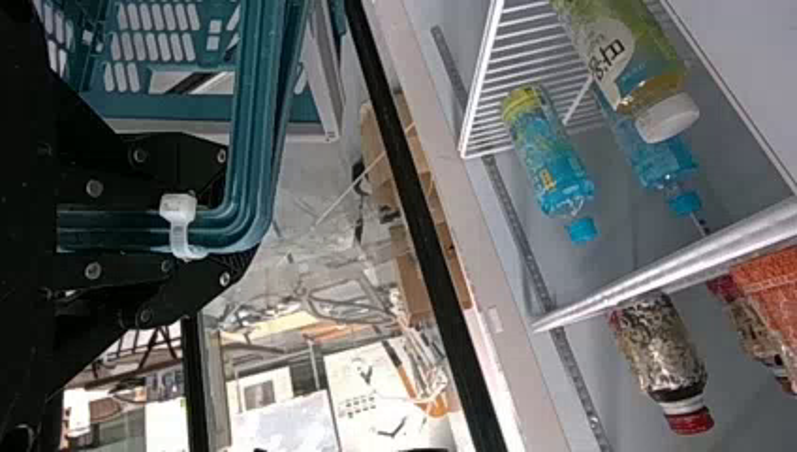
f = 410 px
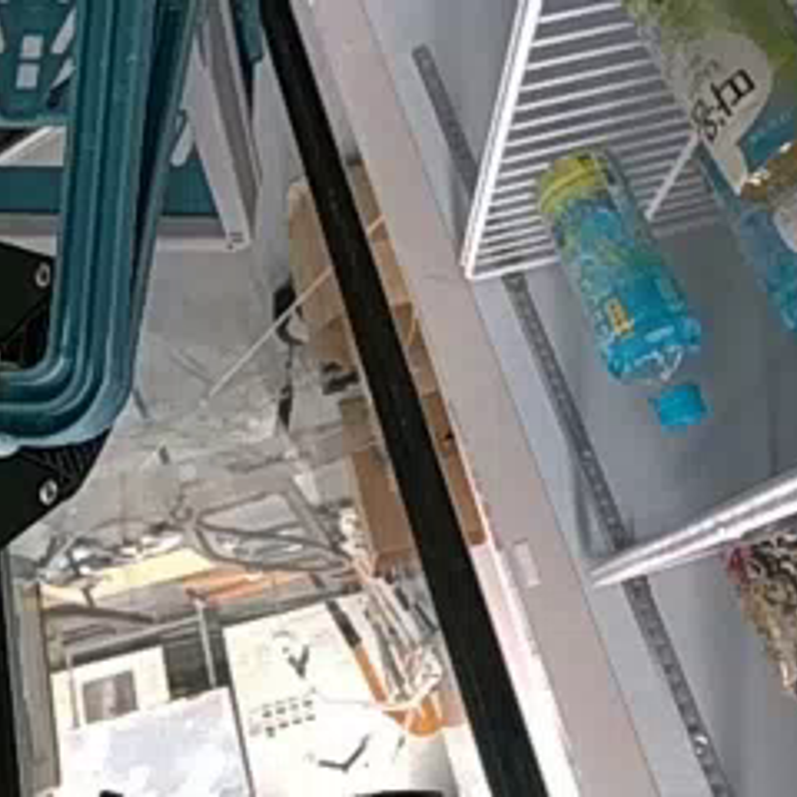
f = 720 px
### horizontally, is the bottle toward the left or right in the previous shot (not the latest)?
right

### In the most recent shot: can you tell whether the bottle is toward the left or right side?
right

